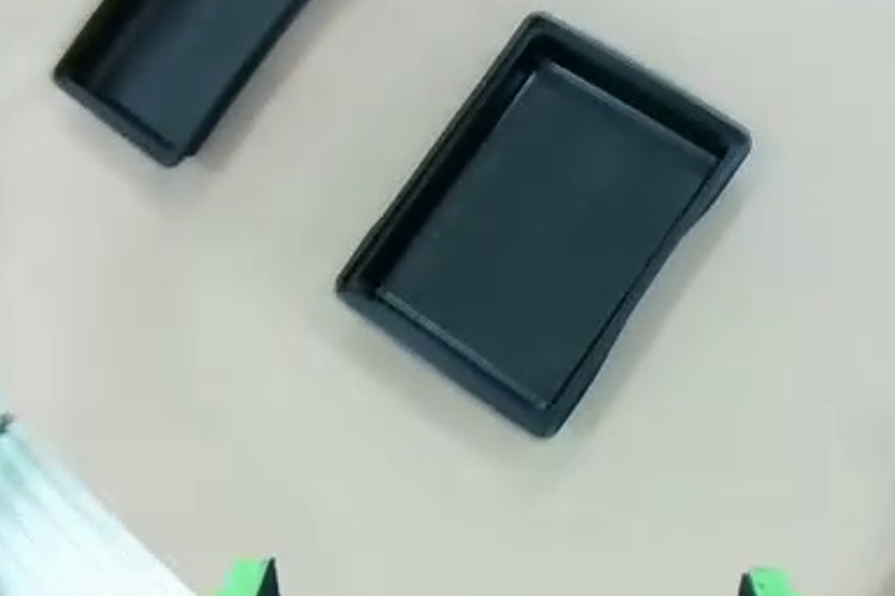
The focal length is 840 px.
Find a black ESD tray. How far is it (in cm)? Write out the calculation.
Location: (508, 265)
Edges: (439, 367), (641, 70)
Span in pixels = √((641 - 439)² + (367 - 70)²) = 359 px
True span ≈ 18.6 cm
Distance = focal length × true span / span in pixels = 840 × 18.6 / 359 = 43.5 cm
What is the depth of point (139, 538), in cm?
47.5
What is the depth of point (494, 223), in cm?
44.9
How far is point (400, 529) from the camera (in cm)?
44.3
